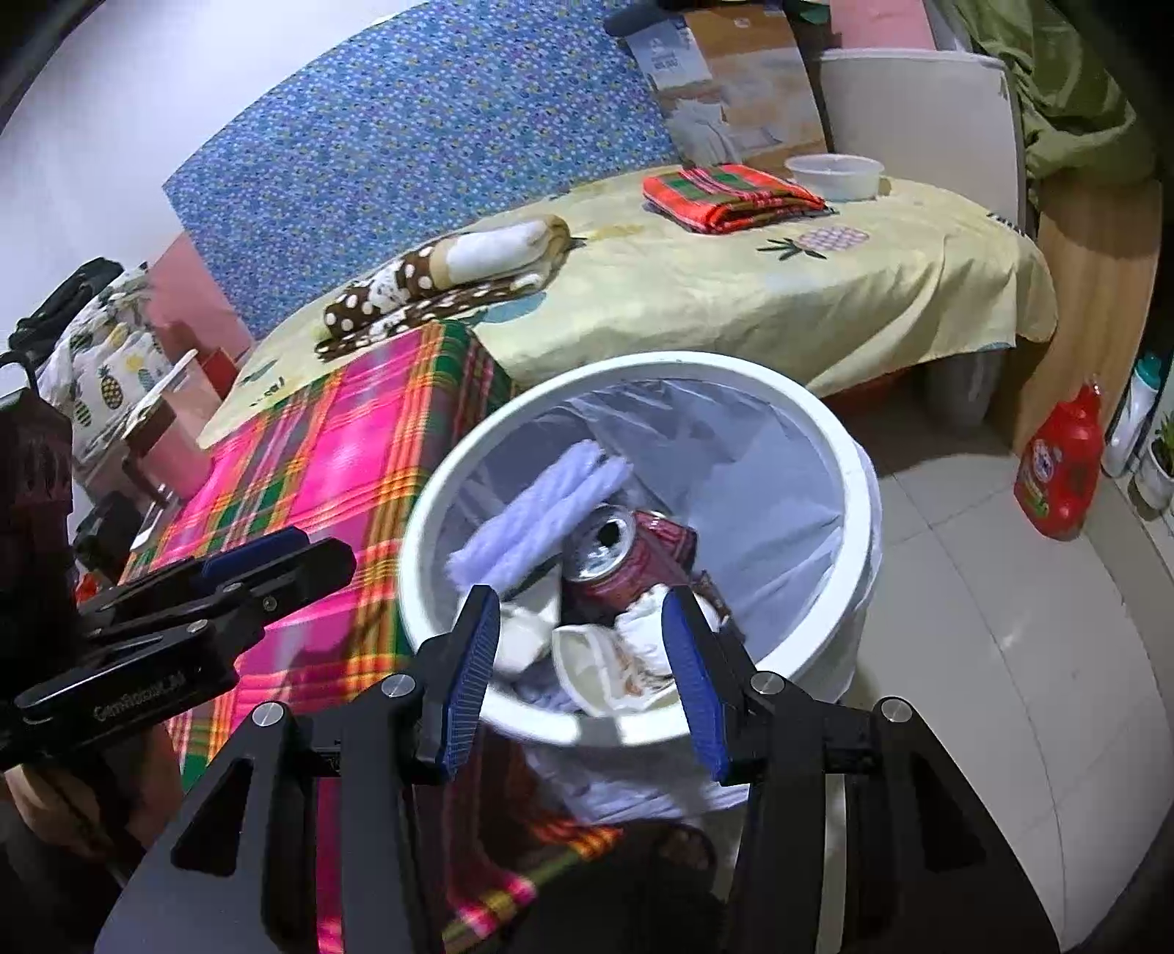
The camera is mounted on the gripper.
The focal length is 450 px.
Input: Please work out how wide the foam roll at <539, 514> is. Answer in centimetres. Digits only.
Output: 3.4
Input: which of the foam roll at <539, 514> and the bin at <855, 470> does the camera see from farther away
Output: foam roll
